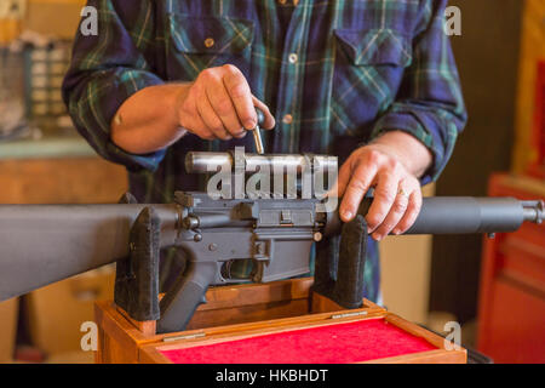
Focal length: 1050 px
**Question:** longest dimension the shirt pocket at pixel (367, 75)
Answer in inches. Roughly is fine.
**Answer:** ~7in.

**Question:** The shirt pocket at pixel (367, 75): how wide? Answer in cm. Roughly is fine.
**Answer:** ~10cm.

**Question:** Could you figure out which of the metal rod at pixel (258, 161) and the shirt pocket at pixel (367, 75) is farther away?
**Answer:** The shirt pocket.

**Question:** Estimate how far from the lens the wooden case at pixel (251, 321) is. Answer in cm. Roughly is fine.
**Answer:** ~131cm.

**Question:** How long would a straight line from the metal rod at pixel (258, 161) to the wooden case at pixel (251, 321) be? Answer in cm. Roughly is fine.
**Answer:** ~22cm.

